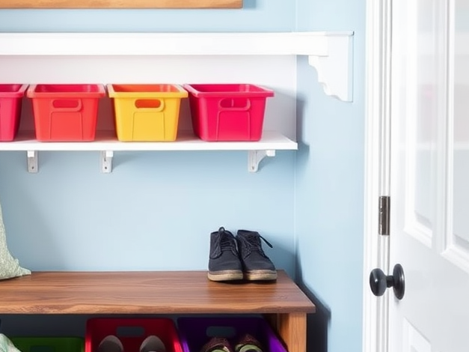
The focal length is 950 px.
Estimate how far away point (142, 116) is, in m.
2.916
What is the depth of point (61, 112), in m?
2.912
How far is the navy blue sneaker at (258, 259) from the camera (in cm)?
293.9
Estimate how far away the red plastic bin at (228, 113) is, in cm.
291.8
